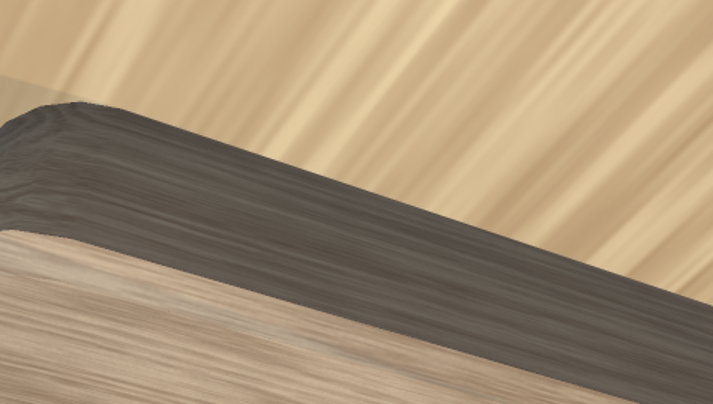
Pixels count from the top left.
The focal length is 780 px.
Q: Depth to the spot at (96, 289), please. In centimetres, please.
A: ~10.3 cm
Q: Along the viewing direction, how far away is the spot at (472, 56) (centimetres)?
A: ~14.4 cm
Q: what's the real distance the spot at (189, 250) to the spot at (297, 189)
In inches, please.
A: ~1.4 in
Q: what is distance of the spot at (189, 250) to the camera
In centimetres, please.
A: ~10.9 cm
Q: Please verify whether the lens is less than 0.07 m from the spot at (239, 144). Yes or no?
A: no
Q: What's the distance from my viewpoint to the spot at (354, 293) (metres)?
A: ~0.117 m
